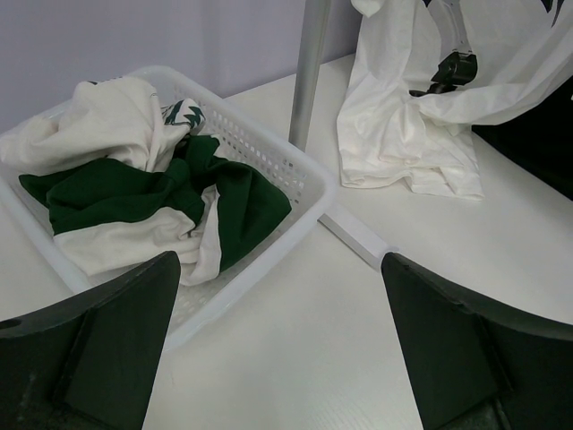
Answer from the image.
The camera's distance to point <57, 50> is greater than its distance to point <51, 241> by 108 mm.
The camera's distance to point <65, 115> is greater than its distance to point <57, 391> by 302 mm.
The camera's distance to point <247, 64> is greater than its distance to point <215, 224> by 241 mm.
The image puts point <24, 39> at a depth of 407 mm.
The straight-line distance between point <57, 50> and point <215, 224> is 311 mm.
